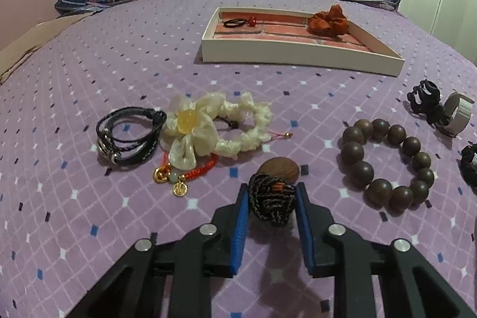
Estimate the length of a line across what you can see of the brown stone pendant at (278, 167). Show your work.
Real size ≈ 2.5 cm
Edge pixels: (263, 163), (300, 173)
Apparent size = √((300 − 263)² + (173 − 163)²) = 38 px
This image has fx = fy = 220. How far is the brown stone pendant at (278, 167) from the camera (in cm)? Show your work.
Depth = focal length × real size ÷ apparent size = 220 × 2.5 ÷ 38 = 14.5 cm
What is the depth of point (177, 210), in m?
0.126
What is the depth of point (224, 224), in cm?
8.0
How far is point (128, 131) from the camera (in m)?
0.170
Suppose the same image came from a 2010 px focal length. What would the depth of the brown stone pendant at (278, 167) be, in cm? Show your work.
Depth = focal length × real size ÷ apparent size = 2010 × 2.5 ÷ 38 = 132.2 cm
